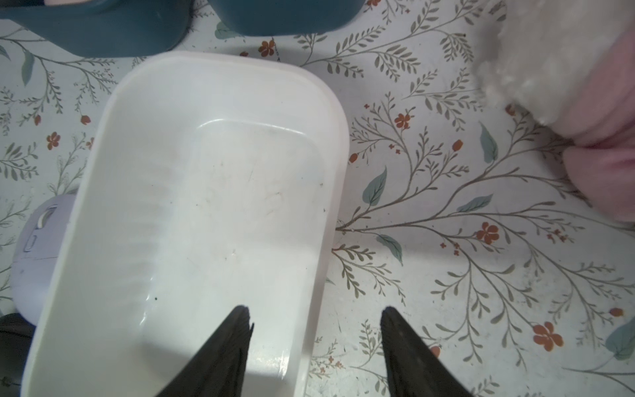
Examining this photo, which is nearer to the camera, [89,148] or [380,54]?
[380,54]

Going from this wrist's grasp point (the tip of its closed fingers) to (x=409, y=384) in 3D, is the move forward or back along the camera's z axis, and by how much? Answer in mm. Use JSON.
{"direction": "back", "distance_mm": 29}

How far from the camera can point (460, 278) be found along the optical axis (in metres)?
0.171

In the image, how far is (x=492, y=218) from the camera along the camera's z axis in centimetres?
17.4

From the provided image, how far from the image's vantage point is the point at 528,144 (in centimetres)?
17.8

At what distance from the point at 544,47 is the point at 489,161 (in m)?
0.076

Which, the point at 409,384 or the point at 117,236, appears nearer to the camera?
the point at 409,384

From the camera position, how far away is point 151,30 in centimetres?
19.8

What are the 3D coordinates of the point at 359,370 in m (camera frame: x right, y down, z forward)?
(0.035, 0.126, 0.170)

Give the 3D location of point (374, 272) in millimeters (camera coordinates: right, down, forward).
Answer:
(48, 58, 178)

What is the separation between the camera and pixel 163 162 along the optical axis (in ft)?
0.657

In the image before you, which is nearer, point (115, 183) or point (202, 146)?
point (115, 183)

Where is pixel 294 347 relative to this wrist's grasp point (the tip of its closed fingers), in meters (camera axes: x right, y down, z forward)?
(-0.017, 0.063, 0.082)

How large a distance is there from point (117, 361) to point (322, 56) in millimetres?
292

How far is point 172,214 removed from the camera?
20.4 cm

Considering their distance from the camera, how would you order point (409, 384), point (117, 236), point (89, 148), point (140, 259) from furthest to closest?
point (89, 148) > point (140, 259) > point (117, 236) > point (409, 384)

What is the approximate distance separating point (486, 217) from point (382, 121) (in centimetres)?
10.9

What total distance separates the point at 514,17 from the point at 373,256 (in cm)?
17.7

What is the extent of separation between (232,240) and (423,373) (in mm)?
167

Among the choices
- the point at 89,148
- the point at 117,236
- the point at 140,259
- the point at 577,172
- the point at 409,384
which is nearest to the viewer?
the point at 409,384

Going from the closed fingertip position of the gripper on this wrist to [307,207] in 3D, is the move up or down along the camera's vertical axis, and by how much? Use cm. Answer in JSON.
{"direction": "up", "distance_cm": 4.1}

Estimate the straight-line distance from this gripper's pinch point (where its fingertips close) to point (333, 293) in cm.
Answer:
8.9

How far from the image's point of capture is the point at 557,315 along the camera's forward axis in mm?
161

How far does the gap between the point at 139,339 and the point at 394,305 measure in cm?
21.8

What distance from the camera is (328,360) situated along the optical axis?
6.84 inches

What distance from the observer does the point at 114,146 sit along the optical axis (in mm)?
161

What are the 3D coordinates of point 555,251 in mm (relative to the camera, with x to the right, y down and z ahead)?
(181, 40, 166)
